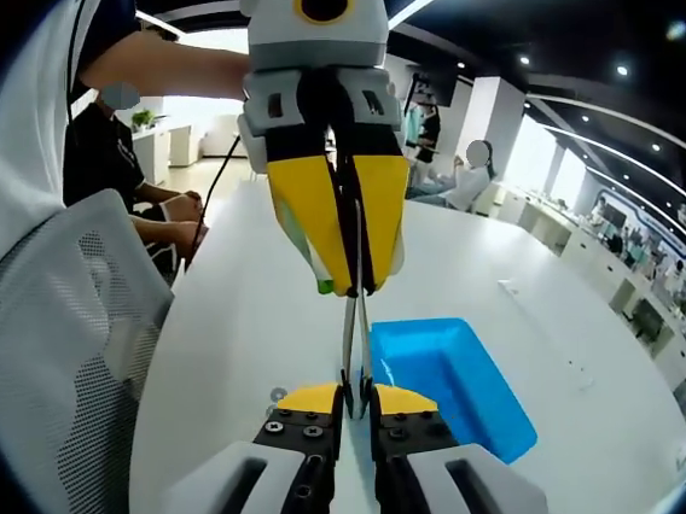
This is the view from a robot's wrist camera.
the container located at (452, 380) or pixel (141, 210) farther away ... pixel (141, 210)
deeper of pixel (266, 217) and pixel (545, 98) ... pixel (545, 98)
viewer distance to pixel (565, 223) (cm) ... 219.8
closest to lens, pixel (545, 185) or pixel (408, 220) ... pixel (408, 220)
pixel (337, 204) observed depth (cm) ... 7.9
